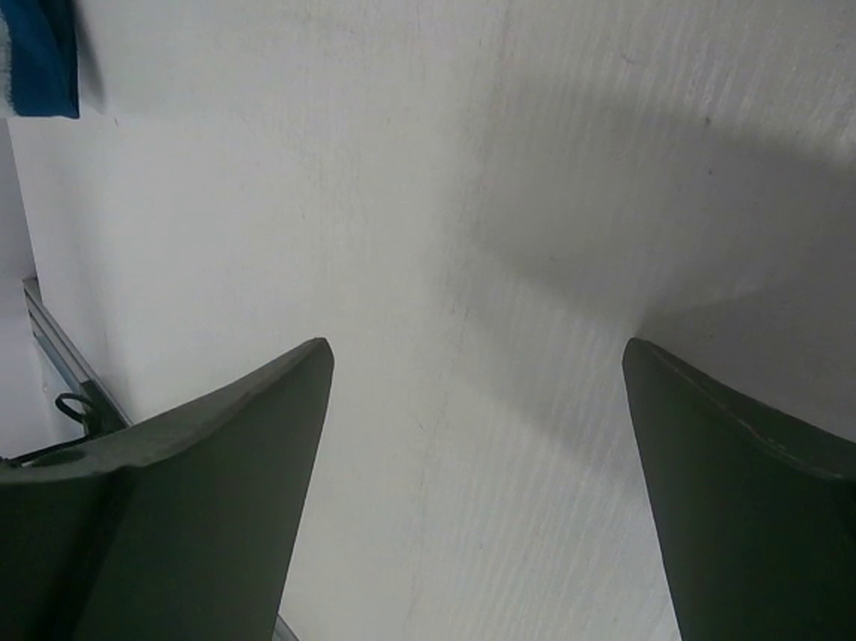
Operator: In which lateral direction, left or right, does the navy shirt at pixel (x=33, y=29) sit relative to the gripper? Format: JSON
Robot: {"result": "left"}
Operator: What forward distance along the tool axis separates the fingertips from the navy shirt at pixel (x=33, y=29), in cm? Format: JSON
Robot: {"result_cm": 26.4}
